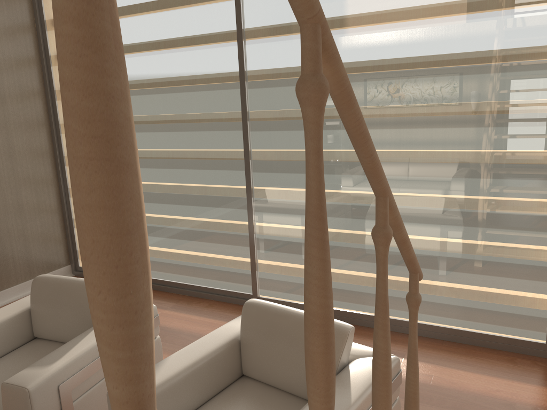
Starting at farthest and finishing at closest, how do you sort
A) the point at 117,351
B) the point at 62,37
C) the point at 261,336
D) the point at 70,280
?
the point at 70,280 > the point at 261,336 > the point at 117,351 > the point at 62,37

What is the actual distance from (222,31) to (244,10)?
0.82 feet

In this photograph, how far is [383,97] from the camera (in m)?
3.15

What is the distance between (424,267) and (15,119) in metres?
3.77

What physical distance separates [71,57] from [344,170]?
313 cm

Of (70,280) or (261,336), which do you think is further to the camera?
(70,280)

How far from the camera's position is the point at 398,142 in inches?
125

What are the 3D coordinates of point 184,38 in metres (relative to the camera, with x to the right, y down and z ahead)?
(-0.72, -1.33, 3.79)

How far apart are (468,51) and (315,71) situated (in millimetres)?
2550

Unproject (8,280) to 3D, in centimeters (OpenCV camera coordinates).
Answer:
(-244, 69, 437)

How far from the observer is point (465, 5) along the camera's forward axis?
2824 mm

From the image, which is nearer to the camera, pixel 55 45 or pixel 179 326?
pixel 179 326

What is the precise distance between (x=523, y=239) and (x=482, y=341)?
0.76m

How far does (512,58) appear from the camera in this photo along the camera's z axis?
277cm

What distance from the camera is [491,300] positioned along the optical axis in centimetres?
311

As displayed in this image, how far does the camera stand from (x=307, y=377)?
81cm

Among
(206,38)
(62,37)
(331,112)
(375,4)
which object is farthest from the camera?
(206,38)

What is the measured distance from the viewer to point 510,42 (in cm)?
276

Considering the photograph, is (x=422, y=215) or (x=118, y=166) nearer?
(x=118, y=166)

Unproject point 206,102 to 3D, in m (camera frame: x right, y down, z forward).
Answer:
(-0.54, -0.82, 3.82)

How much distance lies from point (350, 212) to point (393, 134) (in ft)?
2.08

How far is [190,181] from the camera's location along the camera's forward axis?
160 inches

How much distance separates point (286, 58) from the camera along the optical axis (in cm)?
341
